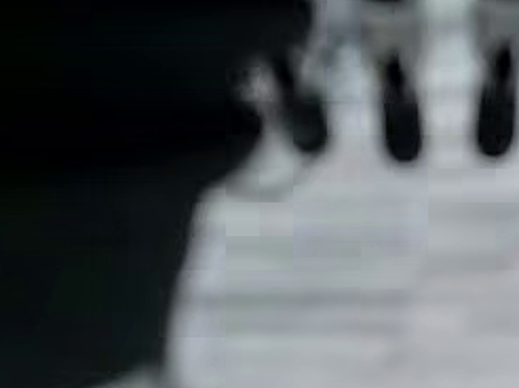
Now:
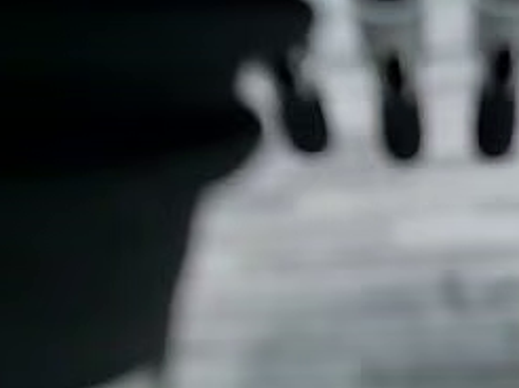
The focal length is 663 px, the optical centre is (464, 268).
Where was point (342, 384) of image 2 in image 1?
out of view
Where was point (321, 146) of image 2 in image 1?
on the gripper
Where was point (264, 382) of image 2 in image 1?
out of view
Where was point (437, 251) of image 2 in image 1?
out of view
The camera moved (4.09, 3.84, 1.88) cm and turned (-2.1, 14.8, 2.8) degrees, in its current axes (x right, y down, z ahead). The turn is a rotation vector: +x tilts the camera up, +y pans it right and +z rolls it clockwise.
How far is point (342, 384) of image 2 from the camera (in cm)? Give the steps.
In image 1: out of view, so can't triangulate
Depth ≈ 58.5 cm
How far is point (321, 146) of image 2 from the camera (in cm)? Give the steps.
In image 1: it moves with the camera, so can't triangulate
Depth ≈ 17.7 cm
